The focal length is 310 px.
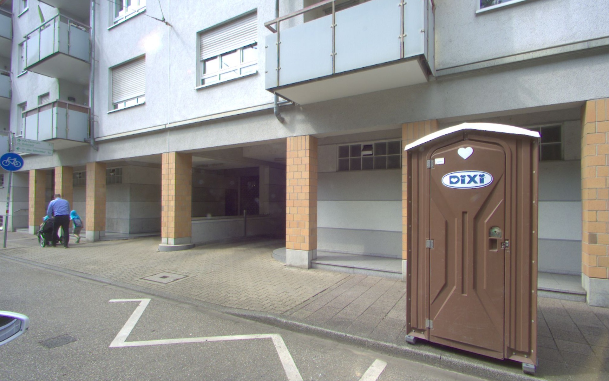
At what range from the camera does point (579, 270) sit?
5435mm

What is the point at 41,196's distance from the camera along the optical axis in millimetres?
14158

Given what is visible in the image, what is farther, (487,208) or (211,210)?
(211,210)

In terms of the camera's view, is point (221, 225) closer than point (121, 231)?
Yes

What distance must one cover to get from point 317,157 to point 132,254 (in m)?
5.74

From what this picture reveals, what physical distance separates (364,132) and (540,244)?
4.15m

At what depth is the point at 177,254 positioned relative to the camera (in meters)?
8.48

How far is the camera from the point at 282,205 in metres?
13.8

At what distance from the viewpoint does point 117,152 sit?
10670mm

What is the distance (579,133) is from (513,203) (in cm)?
417

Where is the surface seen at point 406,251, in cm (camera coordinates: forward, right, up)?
(696, 226, -118)

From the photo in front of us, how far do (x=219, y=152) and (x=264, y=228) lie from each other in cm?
367

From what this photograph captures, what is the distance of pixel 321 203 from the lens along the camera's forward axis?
8.07 m

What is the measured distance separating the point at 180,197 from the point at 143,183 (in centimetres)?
488

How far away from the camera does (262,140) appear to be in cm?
744

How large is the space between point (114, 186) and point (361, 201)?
10949 mm

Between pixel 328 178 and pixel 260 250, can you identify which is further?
pixel 260 250

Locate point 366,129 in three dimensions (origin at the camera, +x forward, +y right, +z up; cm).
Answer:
(626, 123, 129)

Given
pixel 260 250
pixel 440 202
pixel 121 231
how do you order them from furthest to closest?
pixel 121 231 > pixel 260 250 > pixel 440 202

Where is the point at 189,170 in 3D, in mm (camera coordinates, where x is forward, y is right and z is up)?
(9453, -3506, 765)

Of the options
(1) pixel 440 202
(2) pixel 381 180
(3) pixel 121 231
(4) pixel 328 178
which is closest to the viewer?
(1) pixel 440 202

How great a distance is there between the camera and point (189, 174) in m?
9.44

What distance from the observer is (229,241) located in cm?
1072
